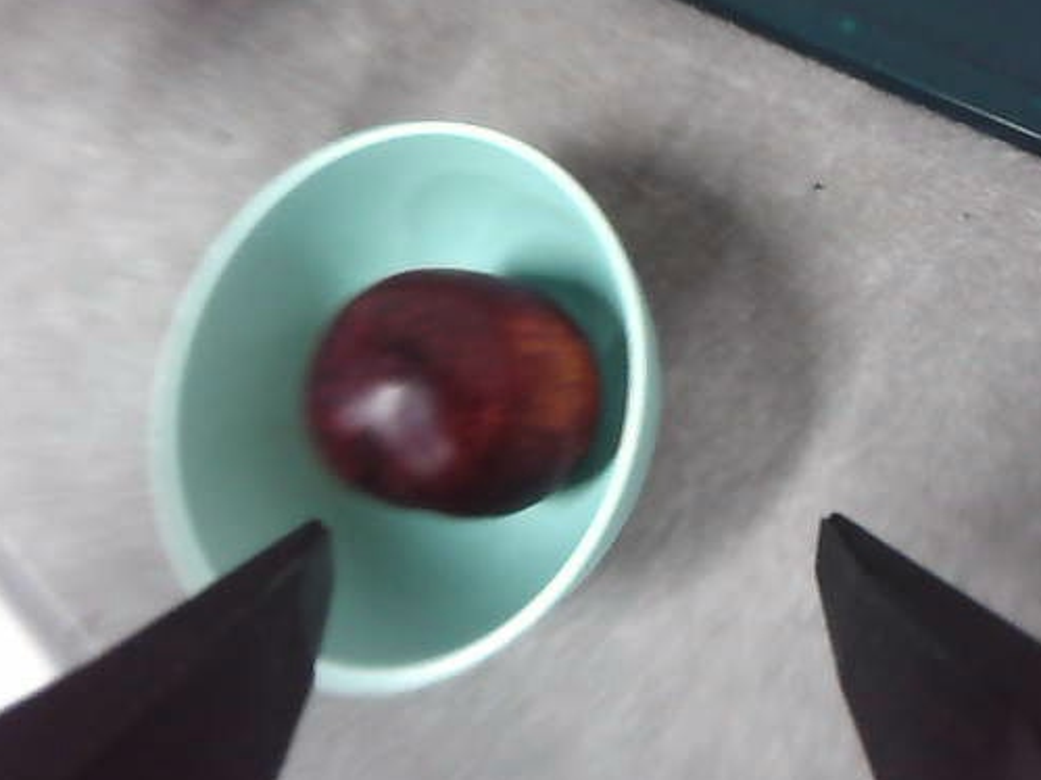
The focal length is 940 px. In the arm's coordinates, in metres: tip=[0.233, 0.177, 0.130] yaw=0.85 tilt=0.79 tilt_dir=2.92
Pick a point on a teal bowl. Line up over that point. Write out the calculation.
Teal bowl: at (437, 591)
Where the gripper would land: (773, 579)
Error right in the picture: about -0.075 m
Error up in the picture: about -0.003 m
Picture right, in the arm's axes = (cos(yaw), sin(yaw)) = (cos(0.85), sin(0.85)) = (0.660, 0.751)
Picture up, in the arm's axes = (-sin(yaw), cos(yaw)) = (-0.751, 0.660)
Move = error right * picture right + error up * picture up = -0.075 * (0.660, 0.751) + (-0.003) * (-0.751, 0.660) = (-0.047, -0.058) m
Target = tip + move = (0.233, 0.177) + (-0.047, -0.058) = (0.186, 0.119) m
Distance to move = sqrt((-0.047)^2 + (-0.058)^2) = 0.075 m
Lined up to begin with (within 0.02 m)? 0.075 >= 0.02, so no
